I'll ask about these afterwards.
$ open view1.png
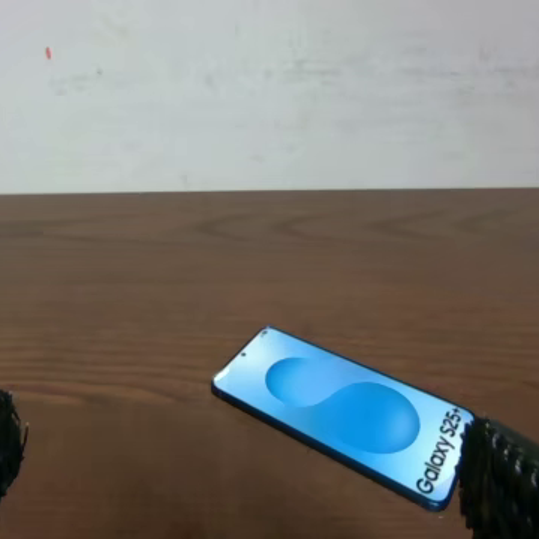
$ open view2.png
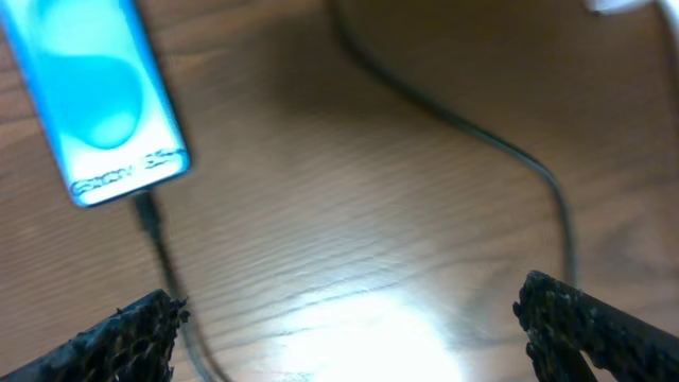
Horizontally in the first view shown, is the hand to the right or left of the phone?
Left
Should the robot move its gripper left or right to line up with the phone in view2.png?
Left
